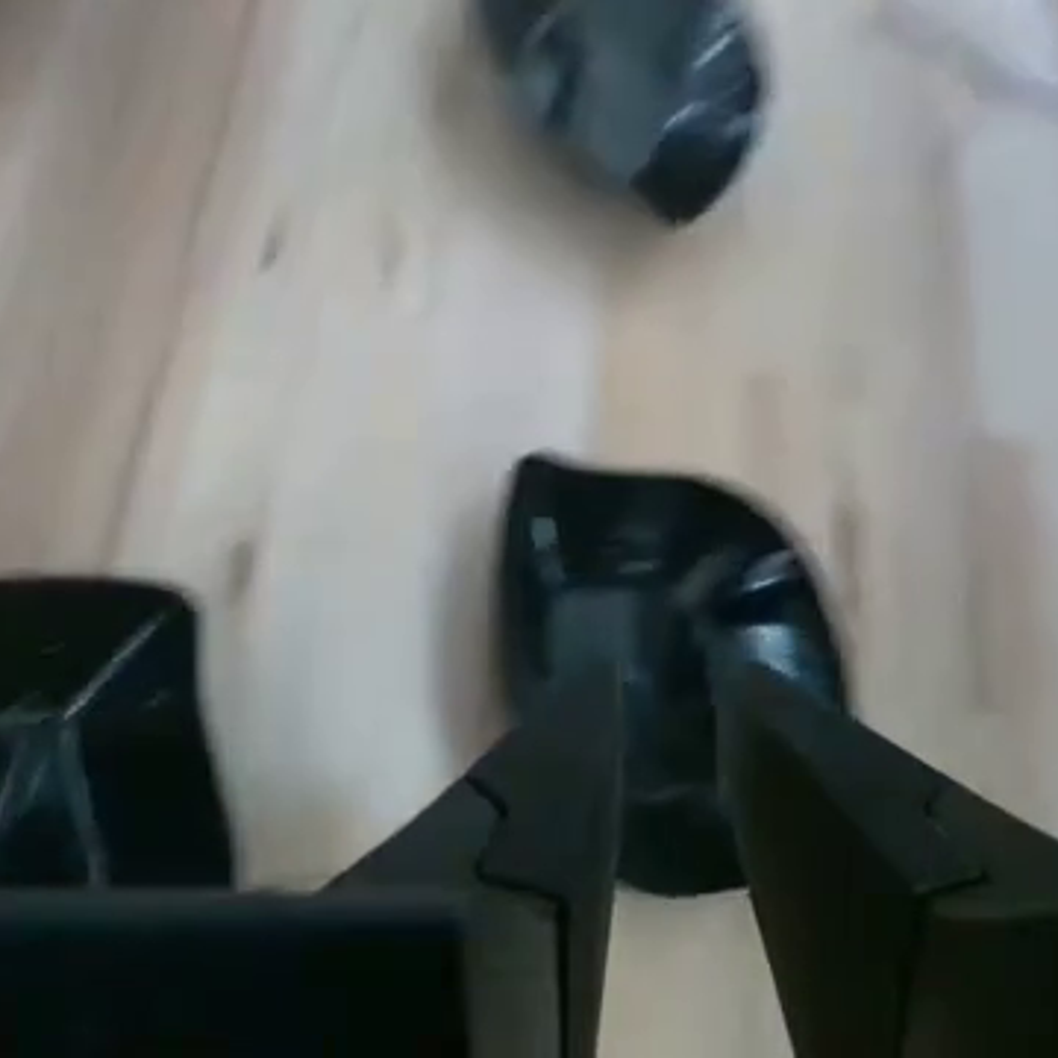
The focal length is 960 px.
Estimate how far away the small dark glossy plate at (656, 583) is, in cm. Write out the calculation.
Real size ≈ 8.8 cm
Opposite edges: (655, 891), (684, 477)
Size in the image = √((684 - 655)² + (891 - 477)²) = 415 px
Depth = focal length · real size / size in the image = 960 · 8.8 / 415 = 20.4 cm
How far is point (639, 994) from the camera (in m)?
0.206
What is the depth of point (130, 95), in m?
0.213
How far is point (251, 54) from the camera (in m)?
0.229
